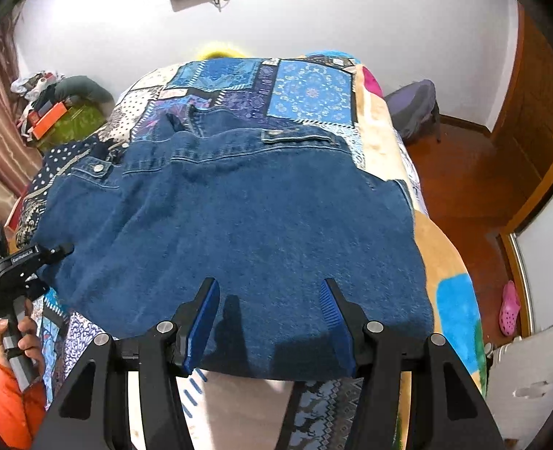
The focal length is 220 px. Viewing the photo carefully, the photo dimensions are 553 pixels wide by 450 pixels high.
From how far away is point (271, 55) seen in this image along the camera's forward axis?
1026mm

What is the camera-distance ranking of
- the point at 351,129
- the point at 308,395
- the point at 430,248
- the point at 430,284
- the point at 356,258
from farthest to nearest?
the point at 351,129, the point at 430,248, the point at 430,284, the point at 356,258, the point at 308,395

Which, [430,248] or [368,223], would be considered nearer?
[368,223]

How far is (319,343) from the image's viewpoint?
12.0 centimetres

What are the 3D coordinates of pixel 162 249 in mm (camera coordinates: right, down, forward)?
(-95, 21, 169)

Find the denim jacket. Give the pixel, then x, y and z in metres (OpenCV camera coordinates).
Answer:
(238, 220), at (-0.031, -0.003, 0.178)

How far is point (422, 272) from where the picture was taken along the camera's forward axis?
5.44 inches

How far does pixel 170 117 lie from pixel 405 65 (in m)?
1.455

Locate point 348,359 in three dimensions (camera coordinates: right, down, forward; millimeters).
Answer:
(26, 47, 65)

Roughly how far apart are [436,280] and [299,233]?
148 millimetres

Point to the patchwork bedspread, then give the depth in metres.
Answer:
[303,89], 0.472 metres

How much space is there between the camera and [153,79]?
477 mm

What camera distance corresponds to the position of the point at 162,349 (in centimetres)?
5.9

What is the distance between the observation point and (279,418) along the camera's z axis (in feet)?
0.339

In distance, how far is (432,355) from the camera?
0.173ft

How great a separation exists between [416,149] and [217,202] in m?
1.327

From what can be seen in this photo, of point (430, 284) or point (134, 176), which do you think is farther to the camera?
point (134, 176)

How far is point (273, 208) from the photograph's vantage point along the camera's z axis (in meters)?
0.180

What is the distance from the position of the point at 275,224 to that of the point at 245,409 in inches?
5.31
